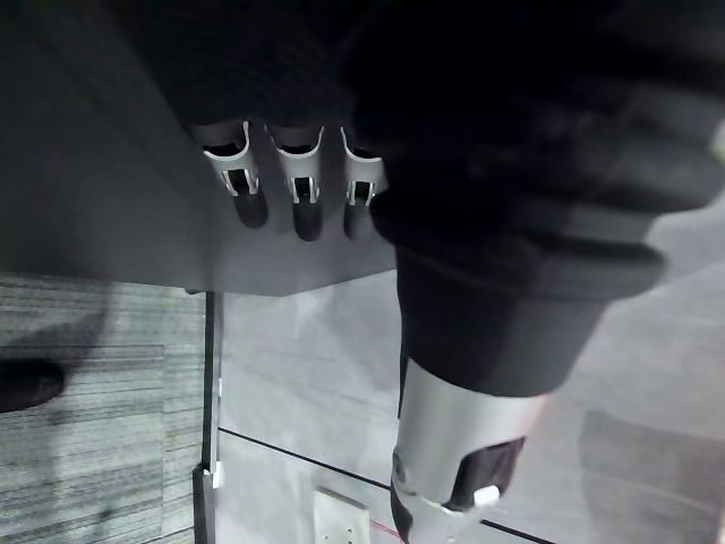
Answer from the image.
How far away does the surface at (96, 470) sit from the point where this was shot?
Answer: 55.4 centimetres
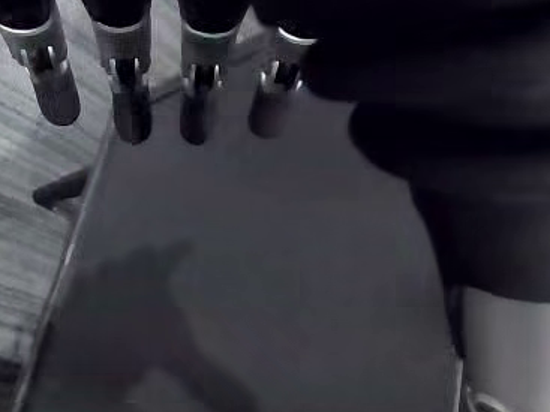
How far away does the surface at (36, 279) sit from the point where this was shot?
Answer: 59.1 centimetres
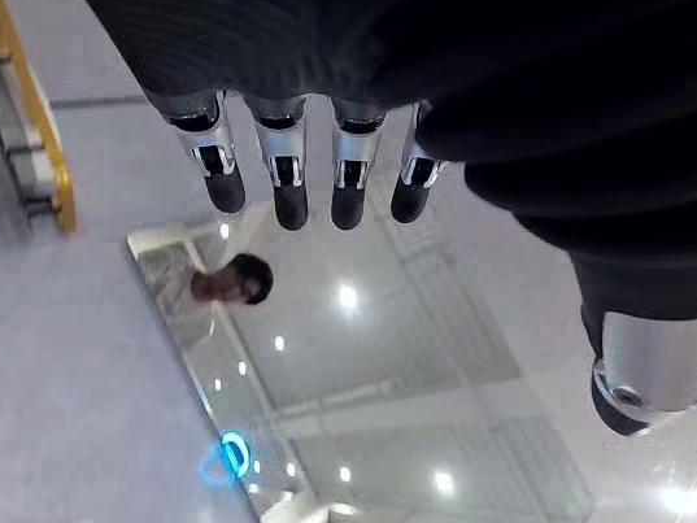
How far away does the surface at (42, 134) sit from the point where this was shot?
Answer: 40.0 centimetres
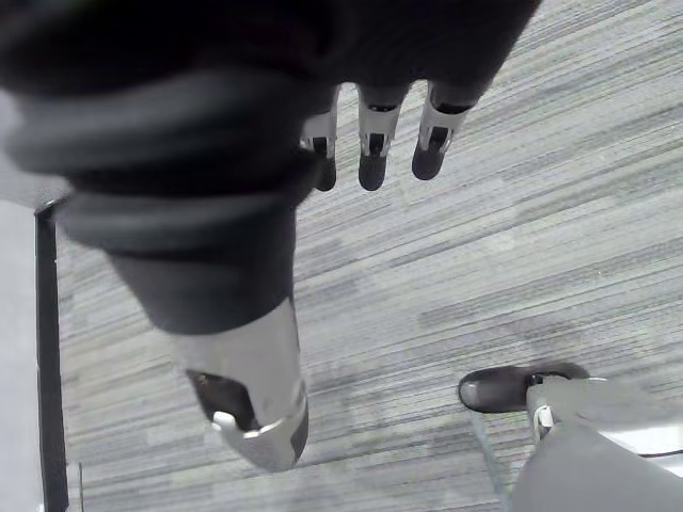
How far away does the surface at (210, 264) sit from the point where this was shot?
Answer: 6.4 centimetres
